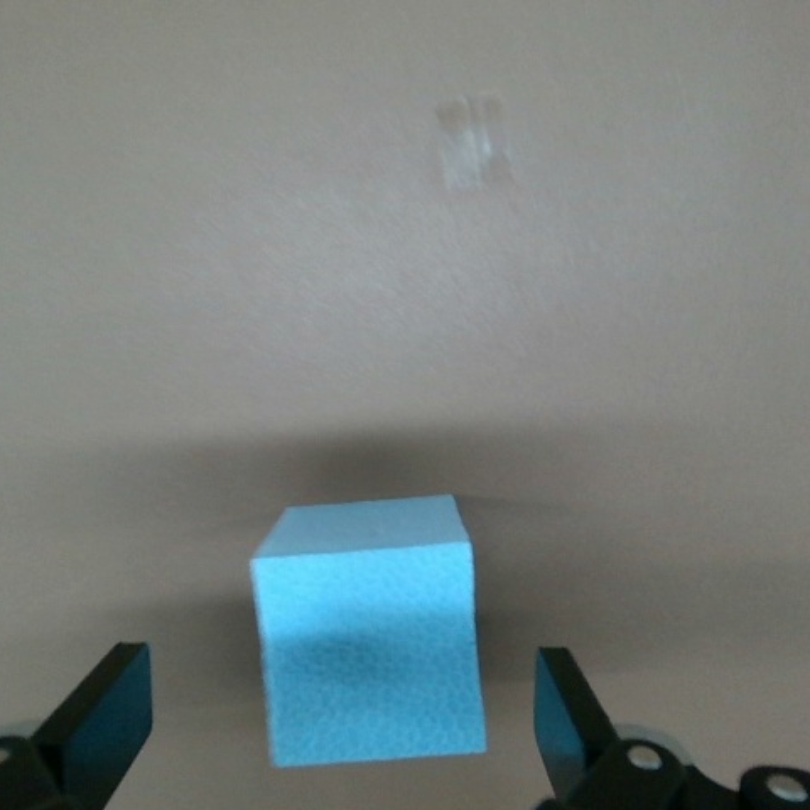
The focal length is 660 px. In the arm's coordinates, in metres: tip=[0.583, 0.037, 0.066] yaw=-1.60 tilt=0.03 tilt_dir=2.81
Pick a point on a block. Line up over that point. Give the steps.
Block: at (368, 650)
Spot straight below the gripper: (345, 659)
Error right in the image: about 0.006 m
Error up in the image: about 0.002 m
Image right, in the arm's axes = (cos(yaw), sin(yaw)) = (cos(-1.60), sin(-1.60)) = (-0.029, -1.000)
Image up, in the arm's axes = (-sin(yaw), cos(yaw)) = (1.000, -0.029)
Move = error right * image right + error up * image up = 0.006 * (-0.029, -1.000) + 0.002 * (1.000, -0.029) = (0.002, -0.006) m
Goal = tip + move = (0.583, 0.037) + (0.002, -0.006) = (0.585, 0.031) m
Length of the move = sqrt(0.002^2 + (-0.006)^2) = 0.006 m
Lined up before moving (within 0.02 m)? 0.006 < 0.02, so yes
